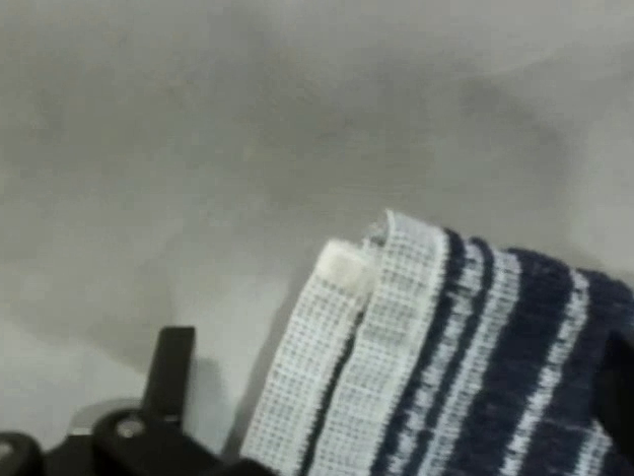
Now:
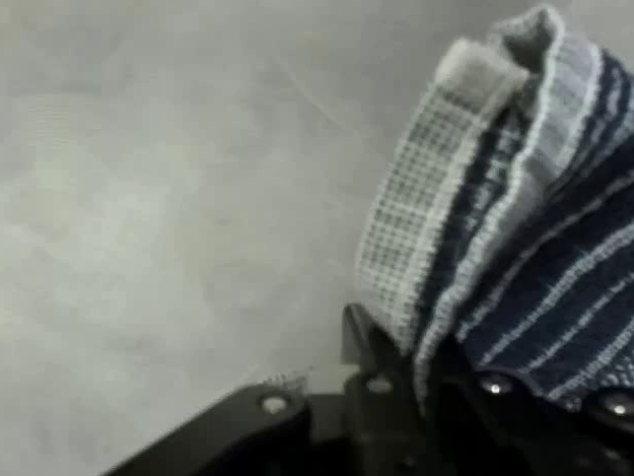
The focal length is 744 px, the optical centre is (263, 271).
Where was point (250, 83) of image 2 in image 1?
out of view
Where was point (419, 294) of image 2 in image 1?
moved
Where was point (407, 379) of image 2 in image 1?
on the gripper
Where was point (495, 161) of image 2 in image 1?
moved
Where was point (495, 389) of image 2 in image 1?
on the gripper
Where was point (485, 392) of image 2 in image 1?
on the gripper
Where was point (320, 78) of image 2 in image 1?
out of view
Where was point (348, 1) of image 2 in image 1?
out of view
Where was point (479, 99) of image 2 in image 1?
moved
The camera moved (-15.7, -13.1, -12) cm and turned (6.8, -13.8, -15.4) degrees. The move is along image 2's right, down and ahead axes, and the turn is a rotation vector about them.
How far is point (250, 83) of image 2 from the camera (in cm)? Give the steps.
In image 1: out of view, so can't triangulate
Depth ≈ 28.0 cm
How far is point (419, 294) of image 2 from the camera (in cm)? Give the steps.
In image 1: it moved, so can't triangulate
Depth ≈ 15.7 cm
